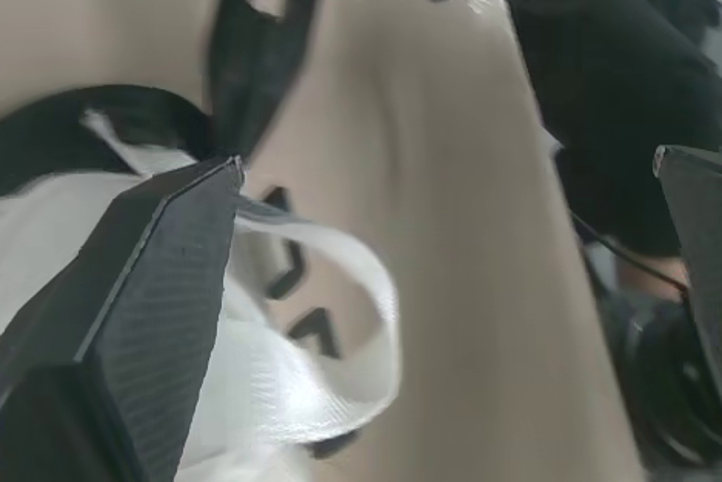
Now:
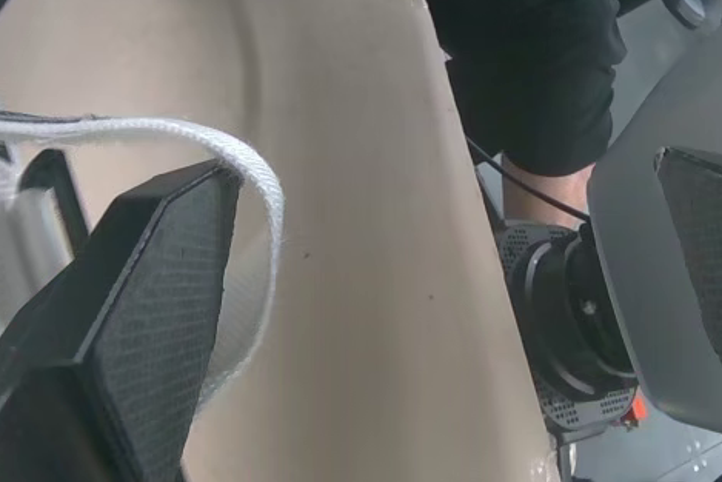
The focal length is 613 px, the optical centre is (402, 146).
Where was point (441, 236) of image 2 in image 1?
[541, 280]
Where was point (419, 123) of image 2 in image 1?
[523, 186]
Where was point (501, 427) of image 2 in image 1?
[594, 450]
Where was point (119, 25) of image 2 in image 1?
[293, 104]
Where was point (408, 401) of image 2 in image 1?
[511, 413]
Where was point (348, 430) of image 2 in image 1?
[460, 428]
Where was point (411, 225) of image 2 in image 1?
[515, 269]
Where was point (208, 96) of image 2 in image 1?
[355, 157]
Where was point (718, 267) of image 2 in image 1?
on the gripper
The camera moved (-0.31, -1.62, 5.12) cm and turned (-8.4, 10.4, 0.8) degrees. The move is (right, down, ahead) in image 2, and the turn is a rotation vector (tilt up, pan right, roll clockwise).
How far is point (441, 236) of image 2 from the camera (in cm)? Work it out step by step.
Same point in image 1: (541, 280)
Lens distortion: small
Without the rotation = (541, 280) rotated by (8.4, -10.4, -0.8) degrees = (427, 185)
Shift in y = 185 - 236 = -51 px
Pixels from centre = 185 - 146 = 39 px
Depth = (focal length · move down - pixels from centre · move ahead) / shift = (613 · (-1.62) - 39 · 5.12) / (-51) = (-993.06 - 199.68) / (-51) = -1192.74 / (-51) = 23.4 cm
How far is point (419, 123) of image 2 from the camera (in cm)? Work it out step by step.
Same point in image 1: (523, 186)
Lens distortion: small
Without the rotation = (523, 186) rotated by (8.4, -10.4, -0.8) degrees = (410, 95)
Shift in y = 95 - 123 = -28 px
Pixels from centre = 95 - 146 = -51 px
Depth = (focal length · move down - pixels from centre · move ahead) / shift = (613 · (-1.62) - (-51) · 5.12) / (-28) = (-993.06 - (-261.12)) / (-28) = -731.94 / (-28) = 26.1 cm
